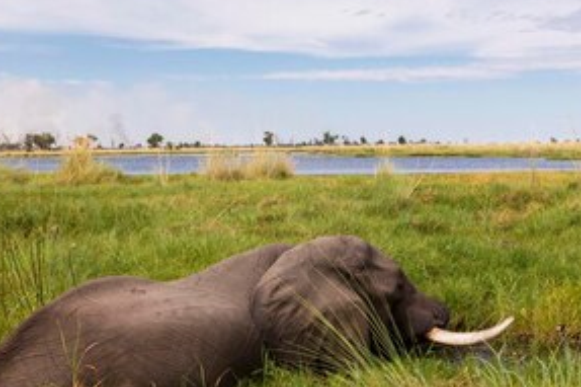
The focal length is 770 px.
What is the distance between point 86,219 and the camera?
10401 mm

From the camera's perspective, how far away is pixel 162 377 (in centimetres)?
374

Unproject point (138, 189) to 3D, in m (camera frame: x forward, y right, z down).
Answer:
(16.30, -3.06, -0.05)

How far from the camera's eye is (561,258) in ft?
23.0

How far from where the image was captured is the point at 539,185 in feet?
47.0

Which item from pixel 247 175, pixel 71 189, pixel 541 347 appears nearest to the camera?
pixel 541 347

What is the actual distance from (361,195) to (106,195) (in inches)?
195

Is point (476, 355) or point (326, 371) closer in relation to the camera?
point (326, 371)

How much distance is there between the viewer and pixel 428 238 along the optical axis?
27.4ft

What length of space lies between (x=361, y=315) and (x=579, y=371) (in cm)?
153

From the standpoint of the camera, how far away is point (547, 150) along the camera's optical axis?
58546mm

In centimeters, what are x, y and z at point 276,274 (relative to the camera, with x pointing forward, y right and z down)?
(445, -8, 47)

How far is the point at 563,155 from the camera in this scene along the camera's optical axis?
50188mm

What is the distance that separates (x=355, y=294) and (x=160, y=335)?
115 centimetres

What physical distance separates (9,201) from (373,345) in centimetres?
887

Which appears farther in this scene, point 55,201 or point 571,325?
point 55,201

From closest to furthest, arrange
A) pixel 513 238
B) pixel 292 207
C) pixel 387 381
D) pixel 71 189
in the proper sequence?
1. pixel 387 381
2. pixel 513 238
3. pixel 292 207
4. pixel 71 189

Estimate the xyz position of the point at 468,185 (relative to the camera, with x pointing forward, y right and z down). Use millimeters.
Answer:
(14762, 3464, -159)

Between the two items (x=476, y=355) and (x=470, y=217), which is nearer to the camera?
(x=476, y=355)

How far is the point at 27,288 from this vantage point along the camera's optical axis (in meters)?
5.41

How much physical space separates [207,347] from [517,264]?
405cm

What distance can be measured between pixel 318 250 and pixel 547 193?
9.33m

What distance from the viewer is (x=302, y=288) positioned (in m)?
4.33
